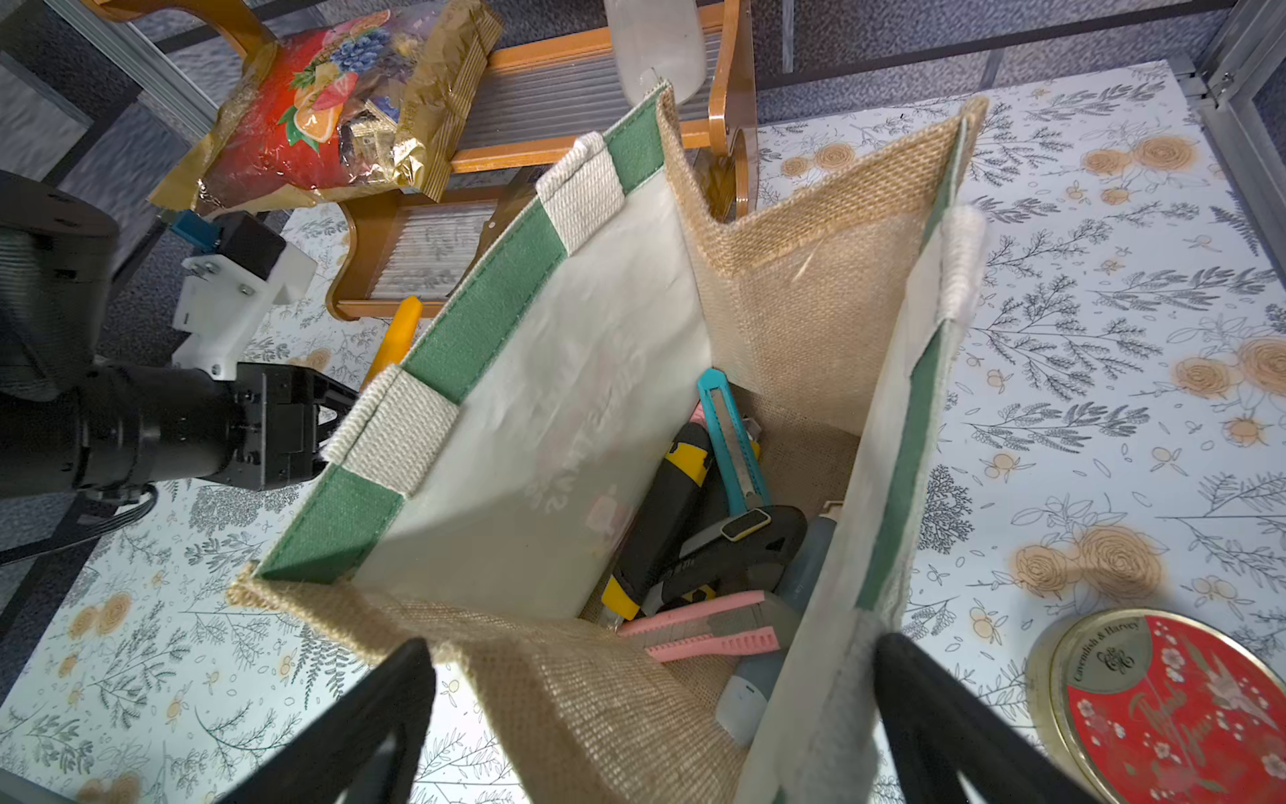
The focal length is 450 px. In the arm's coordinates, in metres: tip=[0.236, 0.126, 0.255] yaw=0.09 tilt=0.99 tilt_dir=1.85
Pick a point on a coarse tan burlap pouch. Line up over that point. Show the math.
Coarse tan burlap pouch: pixel (837, 283)
Where the gripper would land: (745, 668)
Offset right in the picture ≈ 0.068 m
Offset up in the picture ≈ 0.145 m
Picture right, in the arm's axes = (cos(yaw), sin(yaw)) = (cos(0.09), sin(0.09)) = (0.996, 0.090)
Picture up, in the arm's axes = (-sin(yaw), cos(yaw)) = (-0.090, 0.996)
Move = offset right × picture right + offset up × picture up = 0.068 × (0.996, 0.090) + 0.145 × (-0.090, 0.996) = (0.055, 0.151) m
Target = tip + move = (0.236, 0.126) + (0.055, 0.151) = (0.291, 0.277) m
Distance to move = √(0.055² + 0.151²) = 0.161 m
Lined up already (within 0.02 m)? 0.161 ≥ 0.02, so no
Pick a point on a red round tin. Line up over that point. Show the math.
Red round tin: pixel (1159, 707)
Where the gripper would land: (745, 668)
Offset right in the picture ≈ 0.203 m
Offset up in the picture ≈ -0.013 m
Picture right, in the arm's axes = (cos(yaw), sin(yaw)) = (cos(0.09), sin(0.09)) = (0.996, 0.090)
Picture up, in the arm's axes = (-sin(yaw), cos(yaw)) = (-0.090, 0.996)
Move = offset right × picture right + offset up × picture up = 0.203 × (0.996, 0.090) + (-0.013) × (-0.090, 0.996) = (0.203, 0.005) m
Target = tip + move = (0.236, 0.126) + (0.203, 0.005) = (0.439, 0.131) m
Distance to move = √(0.203² + 0.005²) = 0.203 m
Lined up already (within 0.02 m)? 0.203 ≥ 0.02, so no
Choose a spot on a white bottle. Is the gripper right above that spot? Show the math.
White bottle: pixel (658, 43)
Where the gripper would land: (745, 668)
Offset right in the picture ≈ -0.012 m
Offset up in the picture ≈ 0.343 m
Picture right, in the arm's axes = (cos(yaw), sin(yaw)) = (cos(0.09), sin(0.09)) = (0.996, 0.090)
Picture up, in the arm's axes = (-sin(yaw), cos(yaw)) = (-0.090, 0.996)
Move = offset right × picture right + offset up × picture up = -0.012 × (0.996, 0.090) + 0.343 × (-0.090, 0.996) = (-0.043, 0.341) m
Target = tip + move = (0.236, 0.126) + (-0.043, 0.341) = (0.193, 0.467) m
Distance to move = √((-0.043)² + 0.341²) = 0.344 m
Lined up (within 0.02 m)? 0.344 ≥ 0.02, so no
